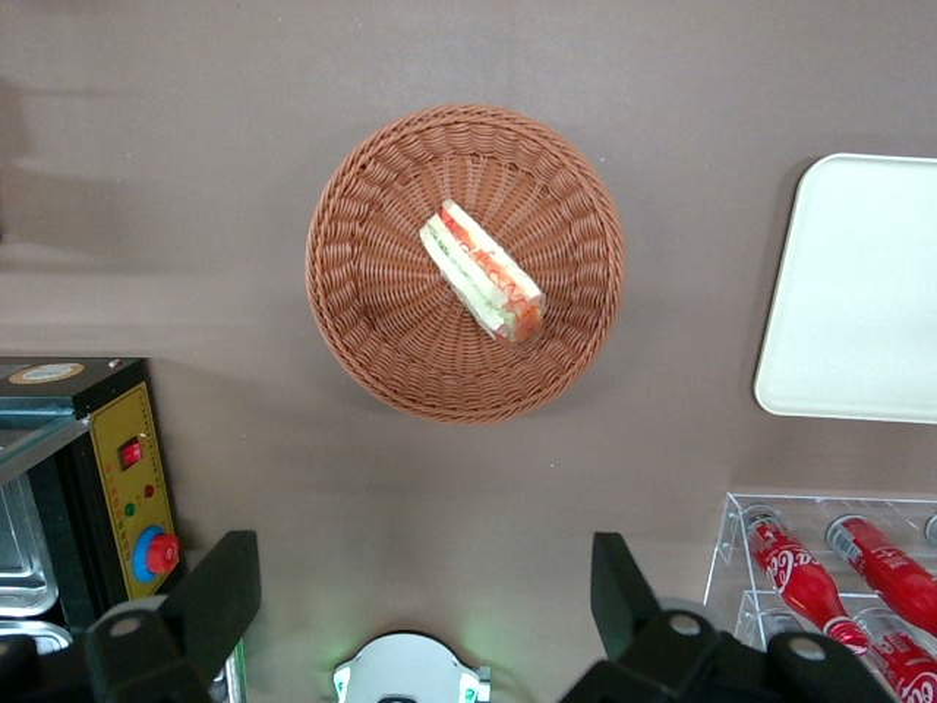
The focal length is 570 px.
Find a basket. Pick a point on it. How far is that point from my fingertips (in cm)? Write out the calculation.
Where the fingertips would meet: pixel (430, 541), depth ≈ 16.3 cm
Basket: pixel (396, 322), depth ≈ 58.0 cm
Forward = object depth - fingertip depth = 58.0 - 16.3 = 41.7 cm
Right of the fingertips ≈ -6.6 cm
Down from the fingertips ≈ -8.9 cm
Straight-line distance = sqrt(forward^2 + right^2 + down^2) = sqrt(41.7^2 + (-6.6)^2 + (-8.9)^2) = 43.1 cm
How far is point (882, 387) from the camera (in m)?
0.60
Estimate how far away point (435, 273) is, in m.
0.56
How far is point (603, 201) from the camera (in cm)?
50.1
